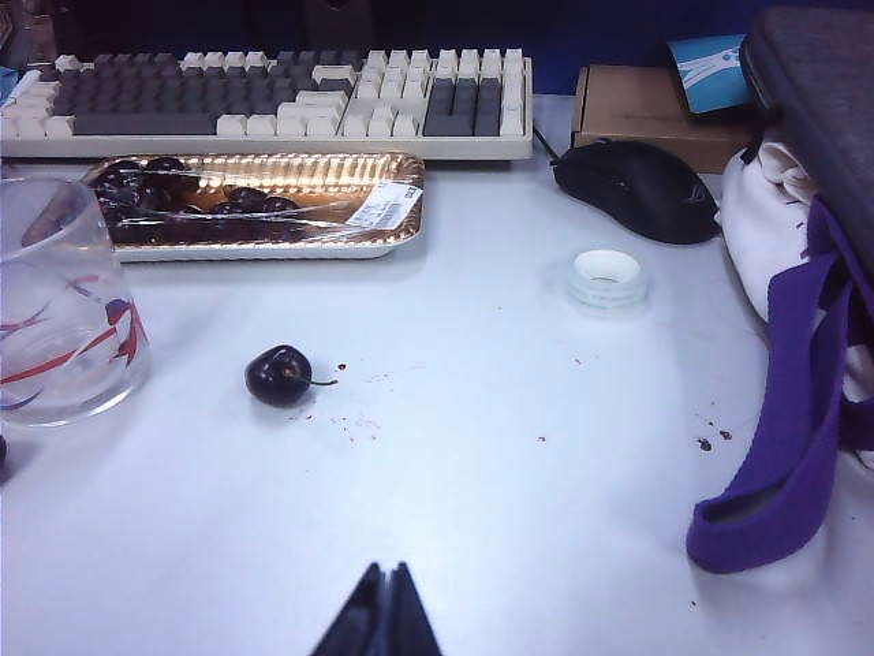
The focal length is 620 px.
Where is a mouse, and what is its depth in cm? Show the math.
Position in the image: (638, 183)
Opposite edges: (620, 224), (662, 150)
Span in the image = √((662 - 620)² + (224 - 150)²) = 85 px
True span ≈ 5.7 cm
Depth = focal length · true span / span in the image = 620 · 5.7 / 85 = 41.6 cm
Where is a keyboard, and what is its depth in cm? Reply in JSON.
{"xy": [451, 105], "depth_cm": 50.2}
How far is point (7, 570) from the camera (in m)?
0.23
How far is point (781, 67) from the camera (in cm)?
35.7
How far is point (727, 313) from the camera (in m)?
0.35
